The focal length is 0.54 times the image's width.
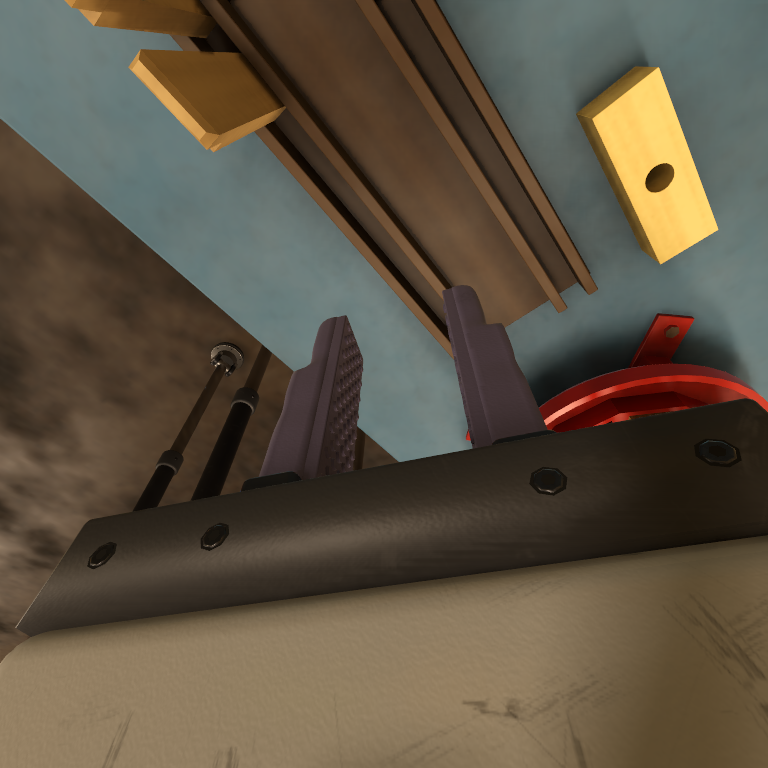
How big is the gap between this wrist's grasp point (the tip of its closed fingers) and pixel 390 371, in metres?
0.265

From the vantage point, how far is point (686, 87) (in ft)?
0.906

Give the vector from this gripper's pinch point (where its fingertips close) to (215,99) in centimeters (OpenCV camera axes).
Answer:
(-7.7, -10.0, 3.0)

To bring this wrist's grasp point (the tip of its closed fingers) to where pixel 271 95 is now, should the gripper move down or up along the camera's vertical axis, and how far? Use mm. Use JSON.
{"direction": "up", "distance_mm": 151}

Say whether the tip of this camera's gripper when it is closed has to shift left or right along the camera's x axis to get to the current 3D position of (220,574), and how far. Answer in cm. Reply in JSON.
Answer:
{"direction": "left", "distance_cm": 2.9}

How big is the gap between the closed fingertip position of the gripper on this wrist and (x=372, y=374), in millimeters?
268

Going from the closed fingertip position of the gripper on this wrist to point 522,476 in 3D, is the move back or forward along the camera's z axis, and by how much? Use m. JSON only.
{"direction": "back", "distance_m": 0.092}

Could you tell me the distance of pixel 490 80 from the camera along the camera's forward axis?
276 mm

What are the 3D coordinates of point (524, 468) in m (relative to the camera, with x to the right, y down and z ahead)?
(0.020, 0.012, 0.061)

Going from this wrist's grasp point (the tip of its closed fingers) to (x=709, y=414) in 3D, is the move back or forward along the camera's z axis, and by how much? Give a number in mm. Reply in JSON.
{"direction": "back", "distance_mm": 92}

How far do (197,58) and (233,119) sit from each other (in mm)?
34

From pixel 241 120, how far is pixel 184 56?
0.030 metres

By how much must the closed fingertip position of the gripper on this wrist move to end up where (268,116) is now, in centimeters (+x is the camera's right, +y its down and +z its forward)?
(-7.1, -13.1, 9.1)

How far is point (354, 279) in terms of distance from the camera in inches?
14.14

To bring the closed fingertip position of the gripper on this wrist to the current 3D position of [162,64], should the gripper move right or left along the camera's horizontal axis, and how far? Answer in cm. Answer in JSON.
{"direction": "left", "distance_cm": 8.7}

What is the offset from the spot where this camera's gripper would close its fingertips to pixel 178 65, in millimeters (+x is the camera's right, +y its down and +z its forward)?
(-87, -106, 18)

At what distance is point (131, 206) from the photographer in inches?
12.85

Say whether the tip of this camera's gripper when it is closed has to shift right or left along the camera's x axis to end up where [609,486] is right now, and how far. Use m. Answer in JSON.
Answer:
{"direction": "right", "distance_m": 0.023}

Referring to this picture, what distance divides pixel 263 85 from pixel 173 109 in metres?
0.123

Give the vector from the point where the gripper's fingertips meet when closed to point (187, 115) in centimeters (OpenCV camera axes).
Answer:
(-7.8, -7.8, 0.6)
